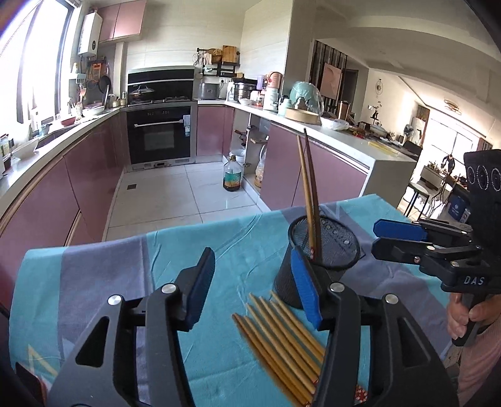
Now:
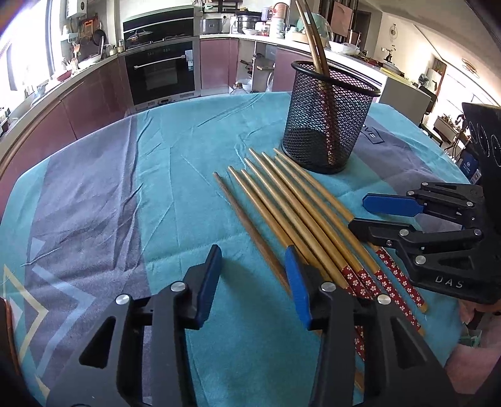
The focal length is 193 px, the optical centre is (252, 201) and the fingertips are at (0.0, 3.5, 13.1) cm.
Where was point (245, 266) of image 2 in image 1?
[250, 383]
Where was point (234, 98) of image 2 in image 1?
[233, 220]
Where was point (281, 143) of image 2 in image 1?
[275, 283]
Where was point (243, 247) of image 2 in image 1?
[248, 373]
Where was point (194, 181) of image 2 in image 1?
[208, 325]
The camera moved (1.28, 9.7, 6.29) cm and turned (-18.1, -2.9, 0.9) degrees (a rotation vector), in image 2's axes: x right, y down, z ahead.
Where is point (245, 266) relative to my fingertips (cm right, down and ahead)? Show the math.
Same point in image 1: (250, 383)
Lens distortion: too large to triangulate
Depth ≈ 12.2 cm
Right of the camera ≈ -0.5 cm
Down from the camera ≈ 4.3 cm
From the fingertips = (right, down, depth) - fingertips = (-0.5, 4.3, 12.2) - (0.0, 3.5, 13.1) = (-0.5, 0.8, -0.9) cm
Between the fingers? yes
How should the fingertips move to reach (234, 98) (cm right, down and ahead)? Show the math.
Same point in image 1: (233, 220)
Lens distortion: too large to triangulate
Depth ≈ 27.4 cm
Right of the camera ≈ -2.9 cm
Down from the camera ≈ -16.5 cm
From the fingertips = (right, down, depth) - fingertips = (-2.9, -16.5, 27.4) - (0.0, 3.5, 13.1) = (-2.9, -20.0, 14.3) cm
Between the fingers? no
